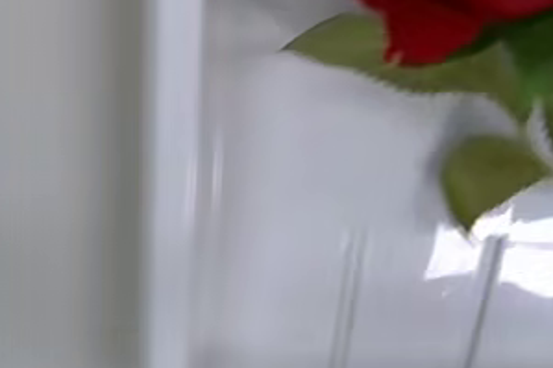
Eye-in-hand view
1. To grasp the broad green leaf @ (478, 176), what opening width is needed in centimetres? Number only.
3
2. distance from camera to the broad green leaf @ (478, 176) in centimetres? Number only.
24
